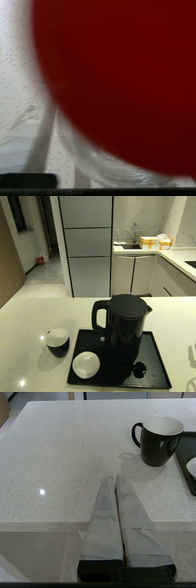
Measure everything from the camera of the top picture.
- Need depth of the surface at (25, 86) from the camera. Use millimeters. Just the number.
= 231
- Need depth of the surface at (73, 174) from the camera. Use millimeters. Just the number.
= 184
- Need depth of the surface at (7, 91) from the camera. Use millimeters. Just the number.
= 232
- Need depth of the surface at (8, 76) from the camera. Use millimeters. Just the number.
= 237
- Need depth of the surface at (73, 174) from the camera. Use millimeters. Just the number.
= 184
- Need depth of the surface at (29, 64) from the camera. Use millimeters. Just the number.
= 239
